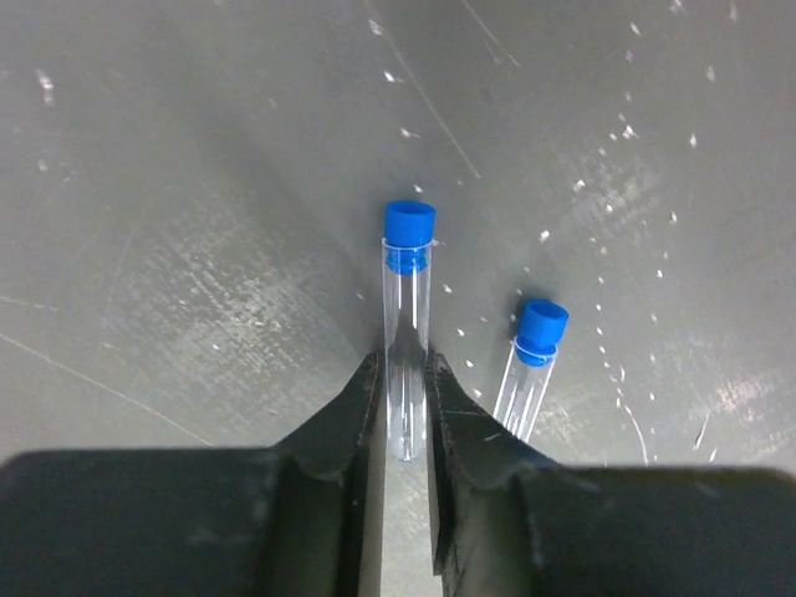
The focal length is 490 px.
Versus the blue-capped tube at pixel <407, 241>, is the blue cap at pixel <542, 322> further right or further left in the image?
A: right
B: left
A
Is the blue-capped tube less than 3 cm wide from edge to edge?
A: Yes
B: No
A
Is the width of the blue cap at pixel <542, 322> larger than 3 cm?
A: Yes
B: No
B
